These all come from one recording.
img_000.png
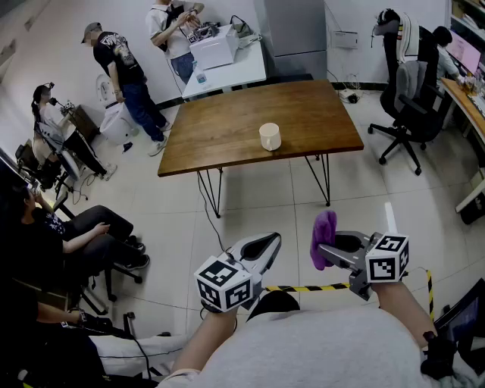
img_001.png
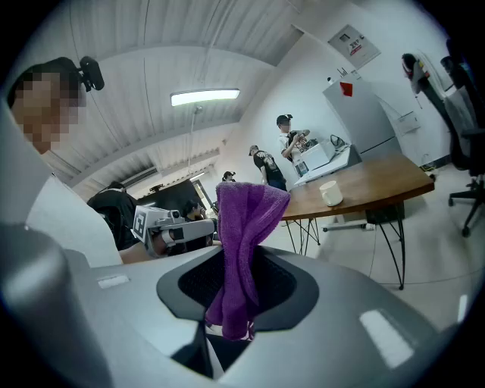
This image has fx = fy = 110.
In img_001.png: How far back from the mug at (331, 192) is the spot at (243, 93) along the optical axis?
1.82 m more distance.
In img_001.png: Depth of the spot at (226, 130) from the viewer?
Depth: 3.66 m.
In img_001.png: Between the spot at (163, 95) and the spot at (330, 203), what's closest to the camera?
The spot at (330, 203) is closer to the camera.
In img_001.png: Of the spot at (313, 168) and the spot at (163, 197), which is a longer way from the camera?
The spot at (163, 197).
